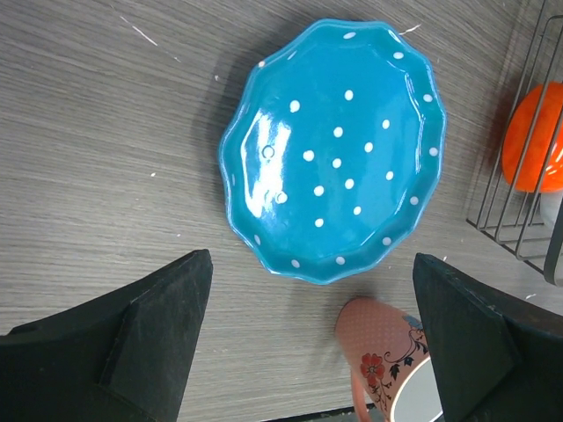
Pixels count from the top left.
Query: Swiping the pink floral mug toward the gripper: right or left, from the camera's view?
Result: left
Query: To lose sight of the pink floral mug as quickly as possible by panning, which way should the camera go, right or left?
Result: left
